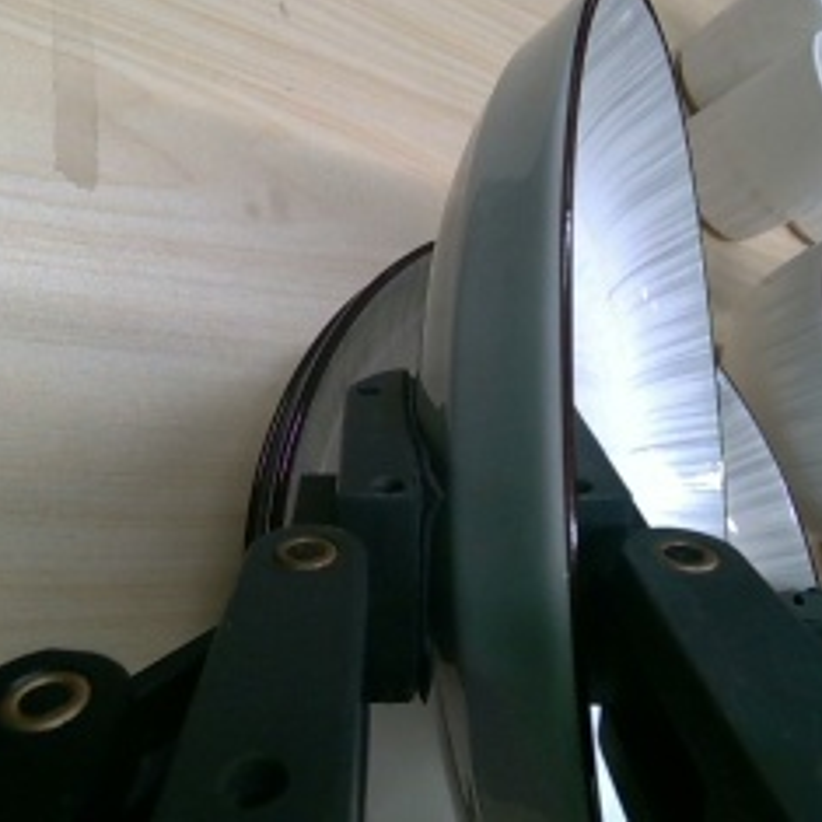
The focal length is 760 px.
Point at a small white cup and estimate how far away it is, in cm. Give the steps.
Location: (792, 138)
Edges: (754, 77), (818, 206)
Size in the image = sqrt((818 - 754)**2 + (206 - 77)**2) = 144 px
Physical size ~ 5.8 cm
Distance from the camera = focal length * physical size / size in the image = 760 * 5.8 / 144 = 30.6 cm
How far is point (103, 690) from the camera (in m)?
0.06
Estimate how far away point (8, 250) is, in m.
0.16
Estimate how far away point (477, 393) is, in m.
0.08
